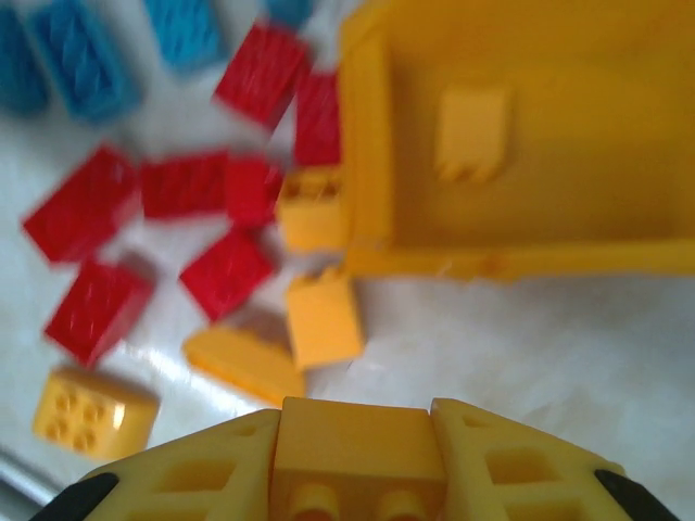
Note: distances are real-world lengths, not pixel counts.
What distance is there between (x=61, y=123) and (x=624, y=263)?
0.29m

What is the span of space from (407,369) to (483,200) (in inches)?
3.86

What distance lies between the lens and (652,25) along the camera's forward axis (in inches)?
7.45

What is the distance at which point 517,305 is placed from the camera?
0.734ft

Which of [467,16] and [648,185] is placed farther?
[648,185]

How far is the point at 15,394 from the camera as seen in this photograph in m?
0.24

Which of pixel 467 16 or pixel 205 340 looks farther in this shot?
pixel 205 340

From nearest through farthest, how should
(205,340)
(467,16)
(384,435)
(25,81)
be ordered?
(384,435)
(467,16)
(205,340)
(25,81)

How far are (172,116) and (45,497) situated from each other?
0.754 feet

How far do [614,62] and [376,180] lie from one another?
14.4 cm

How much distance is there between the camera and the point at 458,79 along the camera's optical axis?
224mm

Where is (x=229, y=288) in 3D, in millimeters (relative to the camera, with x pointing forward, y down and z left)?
(215, 12, 59)

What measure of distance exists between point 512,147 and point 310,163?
0.347ft

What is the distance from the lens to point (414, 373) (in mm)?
227

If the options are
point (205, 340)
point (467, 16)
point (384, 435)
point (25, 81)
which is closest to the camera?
point (384, 435)

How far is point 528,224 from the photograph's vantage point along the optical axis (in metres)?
0.22

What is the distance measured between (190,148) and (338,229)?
0.333ft

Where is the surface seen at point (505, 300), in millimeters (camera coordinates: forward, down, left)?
(224, 18, -83)

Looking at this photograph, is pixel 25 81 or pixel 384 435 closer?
pixel 384 435

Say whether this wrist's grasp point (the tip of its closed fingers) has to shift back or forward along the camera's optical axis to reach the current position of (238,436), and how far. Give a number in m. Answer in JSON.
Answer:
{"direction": "back", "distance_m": 0.018}

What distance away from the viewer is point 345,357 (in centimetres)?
19.9

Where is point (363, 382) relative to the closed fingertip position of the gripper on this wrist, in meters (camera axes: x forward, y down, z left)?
(0.136, 0.028, -0.008)

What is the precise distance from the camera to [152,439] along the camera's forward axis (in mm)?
238

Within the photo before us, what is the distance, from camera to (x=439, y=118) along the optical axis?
0.21 meters

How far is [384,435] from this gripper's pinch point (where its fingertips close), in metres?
0.02

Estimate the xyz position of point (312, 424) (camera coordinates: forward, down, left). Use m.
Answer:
(0.080, 0.030, 0.007)

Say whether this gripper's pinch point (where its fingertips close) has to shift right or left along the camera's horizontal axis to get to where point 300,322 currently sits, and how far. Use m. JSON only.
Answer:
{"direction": "left", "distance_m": 0.023}
